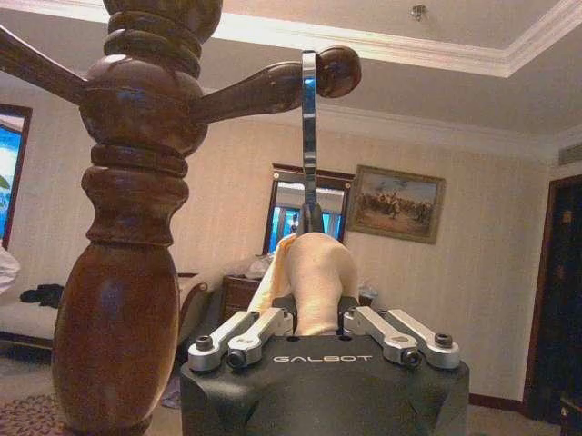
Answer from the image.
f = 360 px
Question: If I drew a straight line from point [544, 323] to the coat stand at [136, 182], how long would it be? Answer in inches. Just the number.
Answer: 150.1

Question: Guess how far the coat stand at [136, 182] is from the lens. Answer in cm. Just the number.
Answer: 23.6

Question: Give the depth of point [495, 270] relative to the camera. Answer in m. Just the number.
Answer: 3.310

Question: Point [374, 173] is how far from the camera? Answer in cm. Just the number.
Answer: 334.9

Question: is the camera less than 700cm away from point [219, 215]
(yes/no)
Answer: yes

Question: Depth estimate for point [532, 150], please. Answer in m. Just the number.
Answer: 3.351

